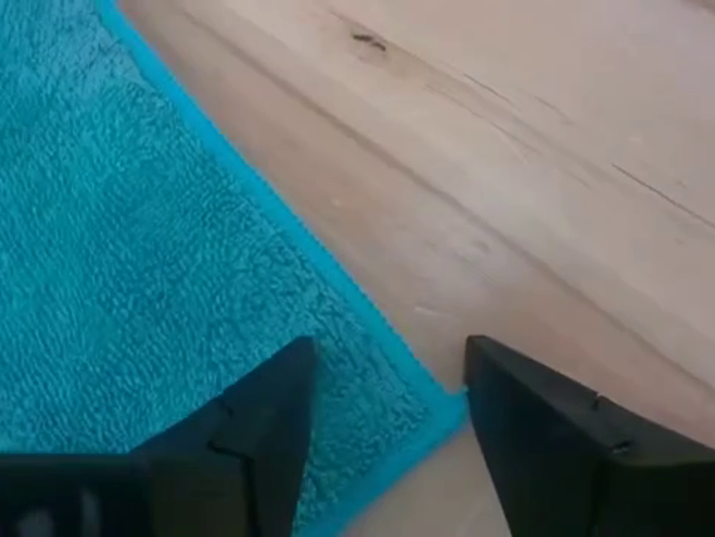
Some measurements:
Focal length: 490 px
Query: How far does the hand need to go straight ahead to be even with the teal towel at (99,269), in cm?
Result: about 1.7 centimeters
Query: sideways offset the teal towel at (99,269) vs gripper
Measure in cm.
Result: left: 7.2 centimeters
